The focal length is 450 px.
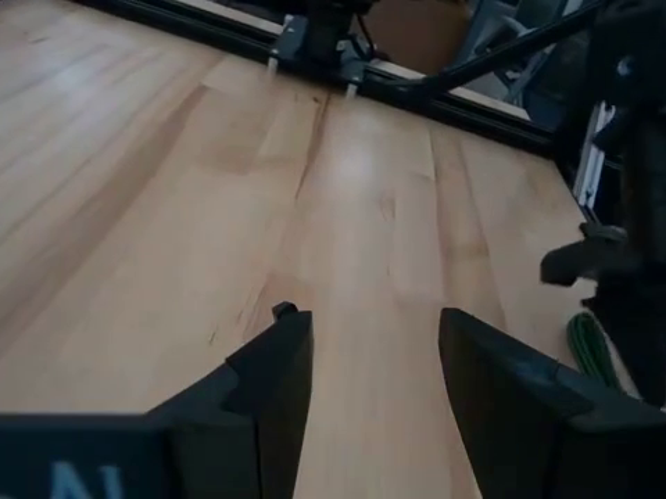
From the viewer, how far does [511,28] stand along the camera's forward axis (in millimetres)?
2256

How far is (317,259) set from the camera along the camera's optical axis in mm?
342

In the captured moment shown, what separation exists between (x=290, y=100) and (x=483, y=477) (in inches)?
20.12

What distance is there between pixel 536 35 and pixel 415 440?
0.509m

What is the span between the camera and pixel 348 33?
0.587 m

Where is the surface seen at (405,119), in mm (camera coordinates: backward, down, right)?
(-594, -172, 97)

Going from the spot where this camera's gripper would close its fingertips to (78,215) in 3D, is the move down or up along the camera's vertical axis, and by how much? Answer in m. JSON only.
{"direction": "up", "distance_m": 0.043}

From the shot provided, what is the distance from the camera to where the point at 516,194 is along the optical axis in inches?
20.60

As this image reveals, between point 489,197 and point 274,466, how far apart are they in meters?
0.478

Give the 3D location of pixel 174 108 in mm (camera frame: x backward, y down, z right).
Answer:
(-446, -139, -156)

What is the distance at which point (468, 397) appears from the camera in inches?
3.44

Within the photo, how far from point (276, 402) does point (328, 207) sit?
334 millimetres

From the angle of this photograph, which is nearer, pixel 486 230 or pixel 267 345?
pixel 267 345

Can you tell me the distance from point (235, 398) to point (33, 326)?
23.0 cm

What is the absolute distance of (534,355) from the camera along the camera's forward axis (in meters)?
0.079

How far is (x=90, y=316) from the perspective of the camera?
0.832 feet

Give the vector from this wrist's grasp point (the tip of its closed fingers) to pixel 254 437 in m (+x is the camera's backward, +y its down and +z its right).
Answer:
(0.052, 0.004, -0.022)

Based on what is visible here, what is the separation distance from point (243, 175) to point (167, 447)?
376mm

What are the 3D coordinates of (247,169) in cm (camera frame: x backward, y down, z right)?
(-40.5, -7.1, -7.6)

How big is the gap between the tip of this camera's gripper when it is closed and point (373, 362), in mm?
185

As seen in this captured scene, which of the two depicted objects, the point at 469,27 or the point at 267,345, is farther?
the point at 469,27

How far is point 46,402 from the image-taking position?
21.4 centimetres

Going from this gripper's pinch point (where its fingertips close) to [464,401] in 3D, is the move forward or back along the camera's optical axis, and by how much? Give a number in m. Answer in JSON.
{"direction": "back", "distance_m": 0.020}

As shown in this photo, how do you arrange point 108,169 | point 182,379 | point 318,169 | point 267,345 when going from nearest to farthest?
point 267,345 < point 182,379 < point 108,169 < point 318,169

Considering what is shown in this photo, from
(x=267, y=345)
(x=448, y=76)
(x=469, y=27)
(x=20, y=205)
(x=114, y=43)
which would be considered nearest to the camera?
(x=267, y=345)

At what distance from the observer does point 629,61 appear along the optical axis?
0.296 metres

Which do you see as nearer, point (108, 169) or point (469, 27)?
point (108, 169)
